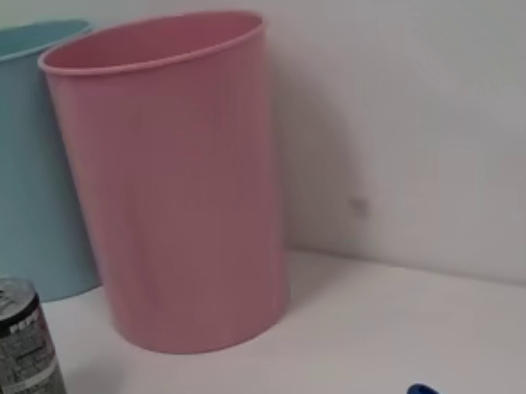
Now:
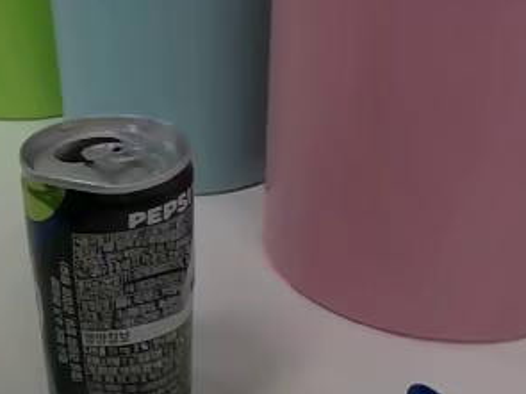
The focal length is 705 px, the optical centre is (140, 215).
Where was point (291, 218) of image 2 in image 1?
[115, 303]
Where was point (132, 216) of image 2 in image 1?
[11, 328]
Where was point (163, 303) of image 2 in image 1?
[38, 365]
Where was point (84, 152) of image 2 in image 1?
out of view
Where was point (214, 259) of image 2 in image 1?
[82, 335]
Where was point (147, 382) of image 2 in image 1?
out of view
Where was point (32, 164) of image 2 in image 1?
out of view
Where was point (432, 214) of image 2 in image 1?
[176, 288]
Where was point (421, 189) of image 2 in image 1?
[166, 277]
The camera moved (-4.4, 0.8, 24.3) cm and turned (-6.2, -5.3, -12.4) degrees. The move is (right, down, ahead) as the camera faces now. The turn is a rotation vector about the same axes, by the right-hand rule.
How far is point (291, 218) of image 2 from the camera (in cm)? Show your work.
Match in image 1: (115, 303)
Lens distortion: small
Without the rotation = (115, 303) rotated by (6.2, 5.3, 12.4) degrees = (170, 226)
Disparity in x = 170 - 291 = -121 px
Pixels from centre = 170 - 140 = 30 px
Depth = (focal length × move right - pixels from centre × move ahead) / disparity = (705 × (-4.4) - 30 × 24.3) / (-121) = (-3102 - 729) / (-121) = -3831 / (-121) = 31.7 cm
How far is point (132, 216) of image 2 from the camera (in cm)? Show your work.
Match in image 1: (11, 328)
Lens distortion: small
Without the rotation = (11, 328) rotated by (6.2, 5.3, 12.4) degrees = (65, 228)
Disparity in x = 65 - 132 = -67 px
Pixels from centre = 65 - 140 = -75 px
Depth = (focal length × move right - pixels from centre × move ahead) / disparity = (705 × (-4.4) - (-75) × 24.3) / (-67) = (-3102 - (-1822.5)) / (-67) = -1279.5 / (-67) = 19.1 cm
